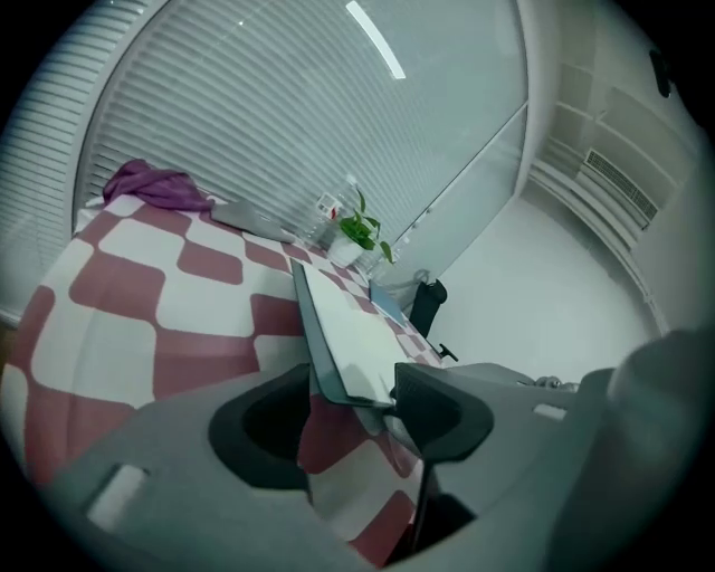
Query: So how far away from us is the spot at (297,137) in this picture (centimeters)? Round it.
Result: 32
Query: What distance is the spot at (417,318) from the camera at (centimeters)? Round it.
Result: 151
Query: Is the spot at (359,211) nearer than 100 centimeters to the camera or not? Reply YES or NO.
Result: YES
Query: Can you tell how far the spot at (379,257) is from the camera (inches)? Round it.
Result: 27
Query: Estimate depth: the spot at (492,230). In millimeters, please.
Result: 1501
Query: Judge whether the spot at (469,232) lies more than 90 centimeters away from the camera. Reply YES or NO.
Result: YES
